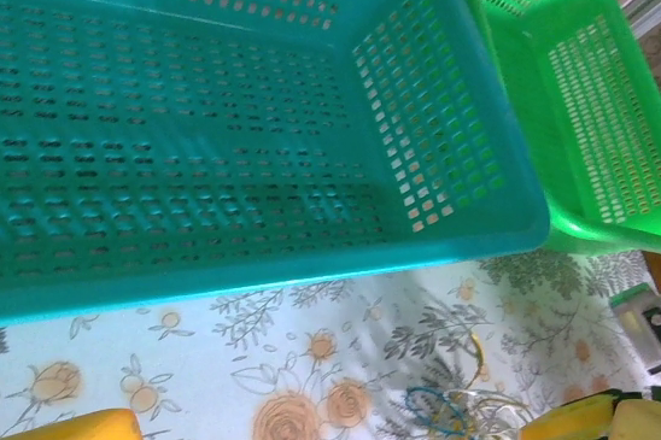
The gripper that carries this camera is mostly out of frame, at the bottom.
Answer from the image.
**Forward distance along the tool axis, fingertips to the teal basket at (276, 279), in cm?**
8.4 cm from the fingertips.

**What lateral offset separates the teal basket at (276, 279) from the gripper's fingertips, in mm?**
35 mm to the left, approximately.

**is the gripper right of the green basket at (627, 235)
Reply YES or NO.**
NO

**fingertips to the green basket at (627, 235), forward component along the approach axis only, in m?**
0.250 m from the fingertips.

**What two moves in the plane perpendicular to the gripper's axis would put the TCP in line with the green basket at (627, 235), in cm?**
Move 19.1 cm to the right and 6.5 cm down.

